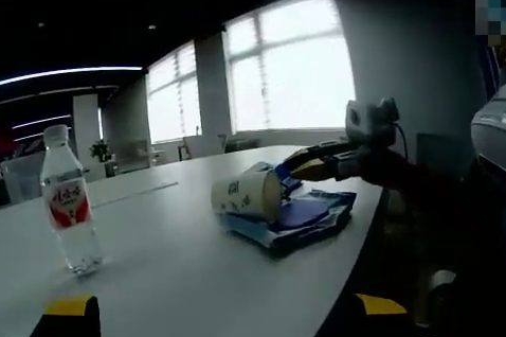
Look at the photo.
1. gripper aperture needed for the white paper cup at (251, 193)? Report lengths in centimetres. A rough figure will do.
6 centimetres
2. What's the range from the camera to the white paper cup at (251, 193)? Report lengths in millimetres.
277 millimetres
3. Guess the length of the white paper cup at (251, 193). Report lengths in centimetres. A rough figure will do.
10 centimetres
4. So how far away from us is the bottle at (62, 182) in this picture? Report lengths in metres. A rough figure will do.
0.19 metres
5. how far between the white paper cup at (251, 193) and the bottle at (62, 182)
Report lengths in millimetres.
223 millimetres
